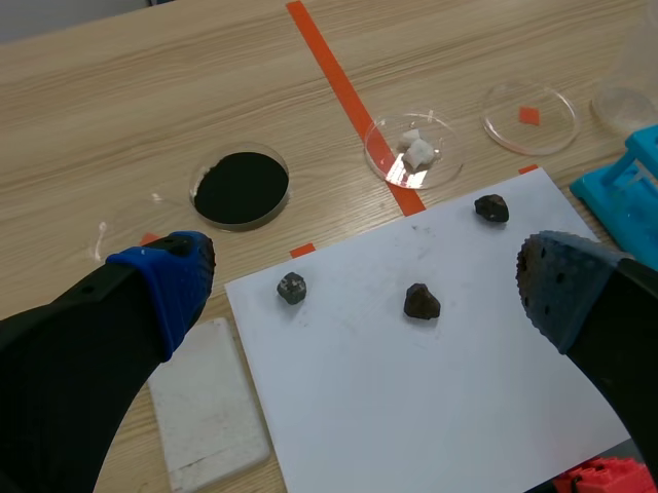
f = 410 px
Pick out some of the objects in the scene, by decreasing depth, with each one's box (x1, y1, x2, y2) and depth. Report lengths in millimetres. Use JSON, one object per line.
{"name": "clear petri dish", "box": [481, 81, 580, 155], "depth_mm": 394}
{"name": "clear petri dish", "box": [364, 110, 463, 189], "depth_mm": 378}
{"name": "clear plastic cup", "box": [592, 0, 658, 135], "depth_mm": 373}
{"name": "white stone", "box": [398, 129, 421, 150], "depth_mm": 371}
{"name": "white stone", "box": [403, 139, 435, 170], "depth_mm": 361}
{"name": "petri dish with black powder", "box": [190, 143, 289, 231], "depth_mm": 360}
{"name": "clear petri dish", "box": [88, 193, 203, 263], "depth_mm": 350}
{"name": "dark rock", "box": [474, 194, 509, 223], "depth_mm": 328}
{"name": "dark rock", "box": [277, 272, 306, 305], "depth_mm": 294}
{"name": "dark rock", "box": [404, 283, 441, 319], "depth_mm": 293}
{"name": "white paper sheet", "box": [226, 169, 628, 493], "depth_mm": 293}

